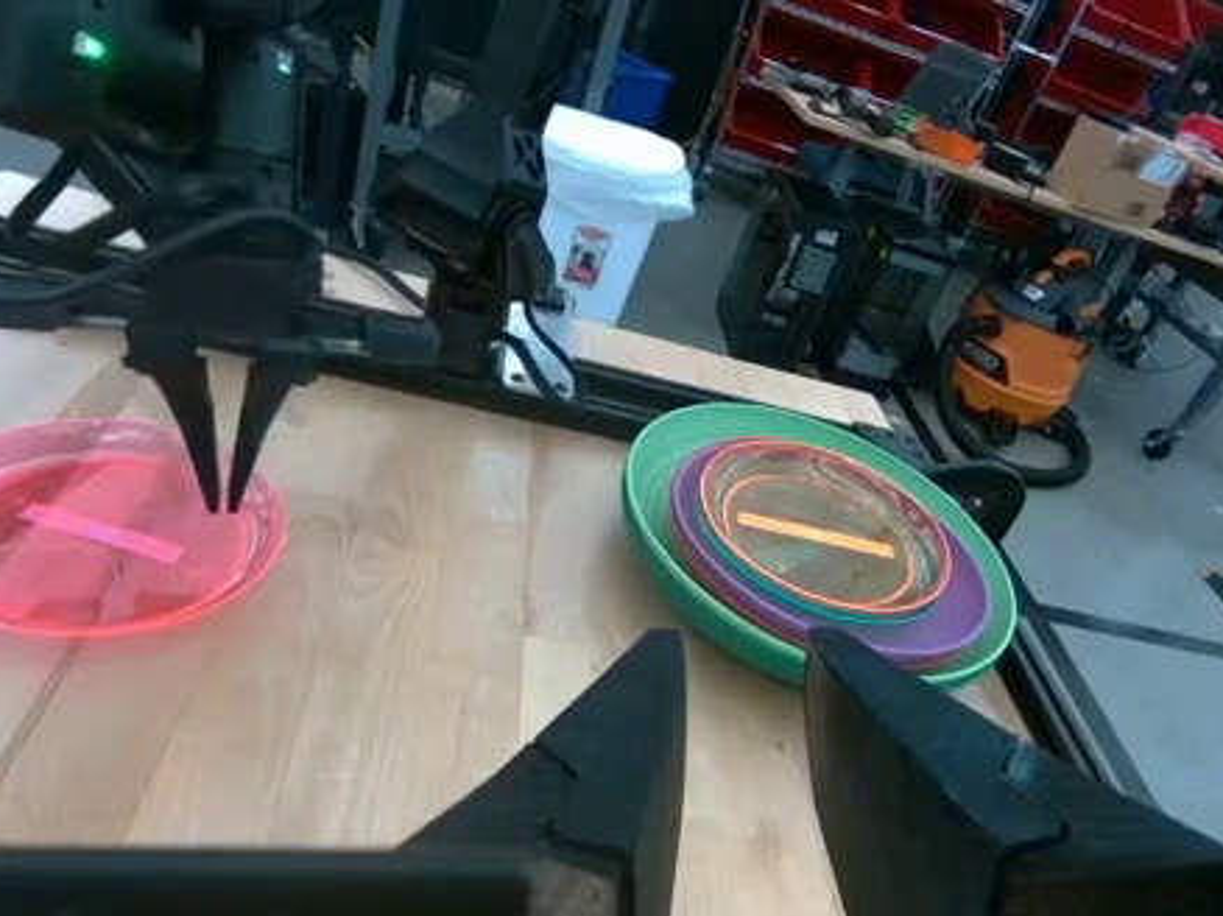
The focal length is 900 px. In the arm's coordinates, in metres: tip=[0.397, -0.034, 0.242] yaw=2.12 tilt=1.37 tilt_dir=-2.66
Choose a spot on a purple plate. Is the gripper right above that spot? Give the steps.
Purple plate: at (732, 582)
Where the gripper would land: below the picture
Gap right in the picture ~ 0.092 m
Gap up in the picture ~ 0.293 m
Picture right, in the arm's axes = (cos(yaw), sin(yaw)) = (cos(2.12), sin(2.12)) = (-0.522, 0.853)
Picture up, in the arm's axes = (-sin(yaw), cos(yaw)) = (-0.853, -0.522)
Move = gap right * picture right + gap up * picture up = 0.092 * (-0.522, 0.853) + 0.293 * (-0.853, -0.522) = (-0.298, -0.074) m
Target = tip + move = (0.397, -0.034) + (-0.298, -0.074) = (0.099, -0.108) m
Distance to move = sqrt((-0.298)**2 + (-0.074)**2) = 0.307 m
Lined up (within 0.02 m)? 0.307 >= 0.02, so no
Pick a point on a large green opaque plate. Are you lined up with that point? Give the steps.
Large green opaque plate: at (679, 545)
Where the gripper would land: below the picture
Gap right in the picture ~ 0.064 m
Gap up in the picture ~ 0.319 m
Picture right, in the arm's axes = (cos(yaw), sin(yaw)) = (cos(2.12), sin(2.12)) = (-0.522, 0.853)
Picture up, in the arm's axes = (-sin(yaw), cos(yaw)) = (-0.853, -0.522)
Move = gap right * picture right + gap up * picture up = 0.064 * (-0.522, 0.853) + 0.319 * (-0.853, -0.522) = (-0.306, -0.112) m
Target = tip + move = (0.397, -0.034) + (-0.306, -0.112) = (0.091, -0.146) m
Distance to move = sqrt((-0.306)**2 + (-0.112)**2) = 0.326 m
Lined up (within 0.02 m)? 0.326 >= 0.02, so no
